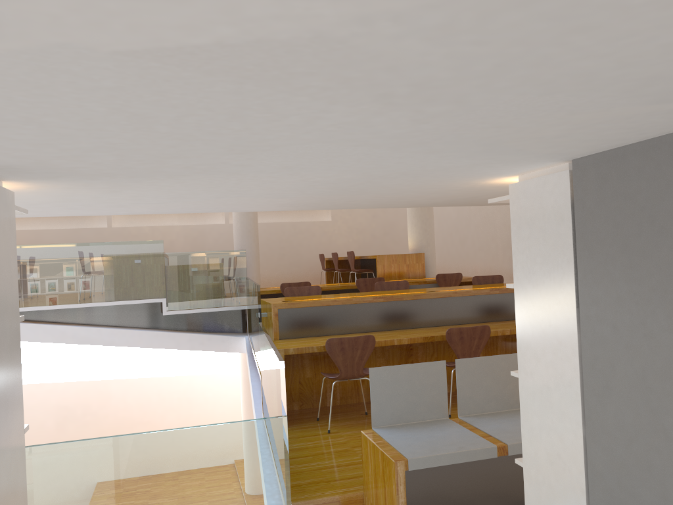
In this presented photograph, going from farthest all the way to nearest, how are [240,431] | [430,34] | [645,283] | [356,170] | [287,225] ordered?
[287,225] → [240,431] → [356,170] → [645,283] → [430,34]

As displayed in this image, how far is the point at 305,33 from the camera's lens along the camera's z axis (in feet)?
2.27

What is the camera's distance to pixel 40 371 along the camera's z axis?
1081 centimetres

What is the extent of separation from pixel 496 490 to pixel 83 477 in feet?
7.27

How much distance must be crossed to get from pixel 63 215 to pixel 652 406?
8.40 ft

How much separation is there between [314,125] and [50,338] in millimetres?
7087

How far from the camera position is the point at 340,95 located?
962mm

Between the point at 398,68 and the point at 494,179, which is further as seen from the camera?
the point at 494,179

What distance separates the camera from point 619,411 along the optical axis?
1648mm

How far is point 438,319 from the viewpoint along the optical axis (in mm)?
5400

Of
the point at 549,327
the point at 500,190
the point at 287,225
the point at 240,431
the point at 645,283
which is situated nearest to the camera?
the point at 645,283

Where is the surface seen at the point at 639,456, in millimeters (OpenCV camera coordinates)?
(822, 552, 1583)

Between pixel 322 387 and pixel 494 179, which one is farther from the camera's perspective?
pixel 322 387

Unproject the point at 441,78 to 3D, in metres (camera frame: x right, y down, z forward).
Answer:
(0.16, -0.27, 0.90)

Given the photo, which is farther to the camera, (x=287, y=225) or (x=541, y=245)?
(x=287, y=225)

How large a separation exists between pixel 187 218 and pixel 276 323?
7209 mm

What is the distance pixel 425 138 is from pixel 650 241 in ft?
2.20

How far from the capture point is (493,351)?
5483 millimetres

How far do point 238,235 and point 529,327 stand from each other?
816cm

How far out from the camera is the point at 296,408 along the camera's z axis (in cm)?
499

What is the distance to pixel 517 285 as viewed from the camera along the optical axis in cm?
212

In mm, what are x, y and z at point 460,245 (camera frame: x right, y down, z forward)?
(2435, -136, 11454)

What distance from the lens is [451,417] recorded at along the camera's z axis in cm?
454
